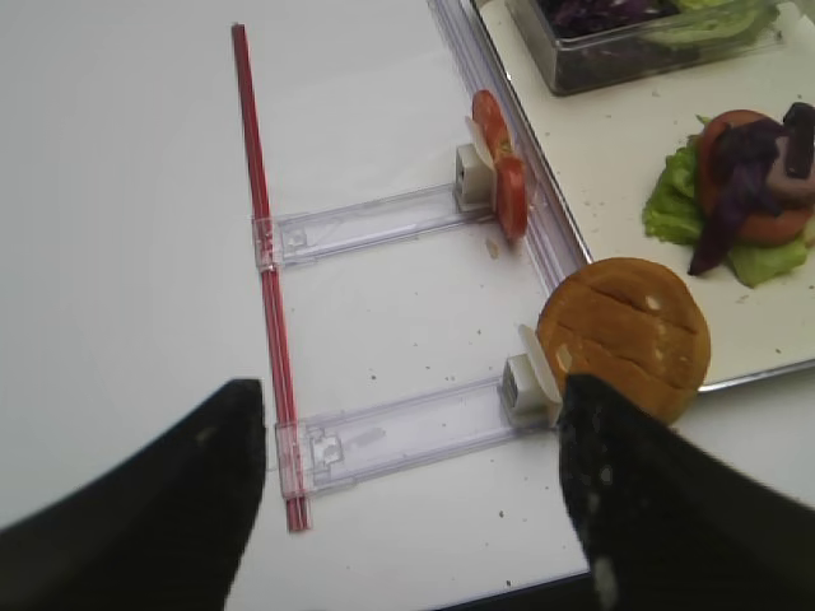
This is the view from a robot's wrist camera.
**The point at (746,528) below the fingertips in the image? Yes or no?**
Yes.

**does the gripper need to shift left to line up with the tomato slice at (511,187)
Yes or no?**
no

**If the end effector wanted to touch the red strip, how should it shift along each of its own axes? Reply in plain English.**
About 2.1 inches to the left, 6.1 inches down and 5.7 inches forward.

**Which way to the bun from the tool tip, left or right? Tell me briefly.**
Right, that's it.

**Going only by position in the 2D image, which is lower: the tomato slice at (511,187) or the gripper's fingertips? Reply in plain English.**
The gripper's fingertips are lower in the 2D image.

